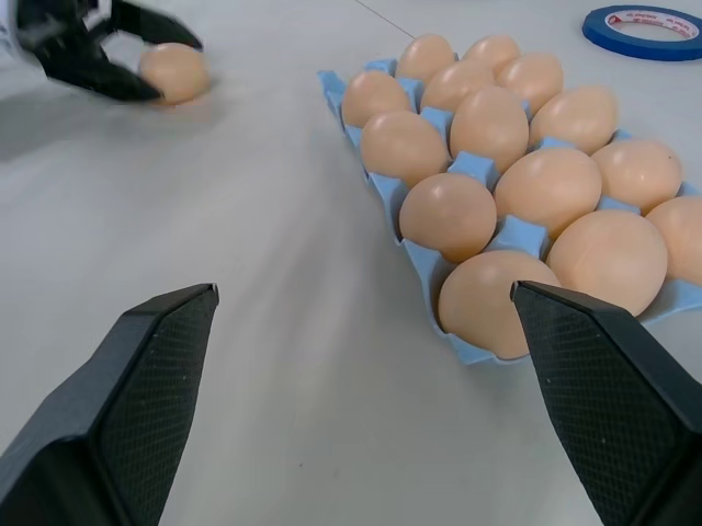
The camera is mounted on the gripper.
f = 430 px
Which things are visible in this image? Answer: Brown eggs, a blue egg tray, a roll of blue tape, black gripper fingers and a pale tabletop are visible.
Depth of the spot at (566, 339) from the viewer? Use a full sentence. Answer: From the look of it, the spot at (566, 339) is 8.1 cm from the camera.
The spot at (566, 339) to the carton @ (429, 265), how far? Use a full sentence. Answer: The carton @ (429, 265) lies at a distance from the spot at (566, 339) of about 9.5 cm.
What's the z-distance of the carton @ (429, 265) from the camera? Use a full sentence. Answer: The range from the camera to the carton @ (429, 265) is 17.5 cm.
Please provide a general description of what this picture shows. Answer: A robot gripper's two dark fingers are open above a pale table holding a blue tray of brown eggs and a roll of blue tape, while another black gripper at the upper left is at a single egg.
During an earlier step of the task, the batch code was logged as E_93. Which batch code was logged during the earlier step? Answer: Batch code E_93.
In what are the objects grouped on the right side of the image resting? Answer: The eggs are resting in a blue tray.
how far away is the spot at (255, 301) from the camera in this shot
Use a full sentence. Answer: The range from the camera to the spot at (255, 301) is 20.2 cm.
